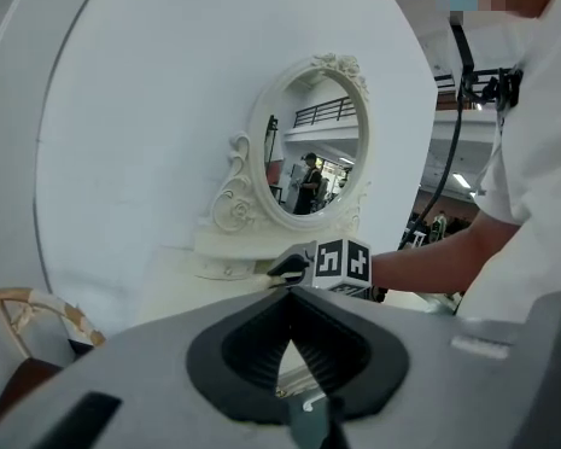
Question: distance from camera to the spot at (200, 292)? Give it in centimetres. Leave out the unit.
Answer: 46.9

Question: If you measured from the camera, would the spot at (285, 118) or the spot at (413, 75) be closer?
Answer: spot at (285, 118)

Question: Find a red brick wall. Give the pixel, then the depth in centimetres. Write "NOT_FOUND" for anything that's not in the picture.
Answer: NOT_FOUND

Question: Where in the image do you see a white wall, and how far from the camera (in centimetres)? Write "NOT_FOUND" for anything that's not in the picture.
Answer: (134, 76), 36.8 centimeters

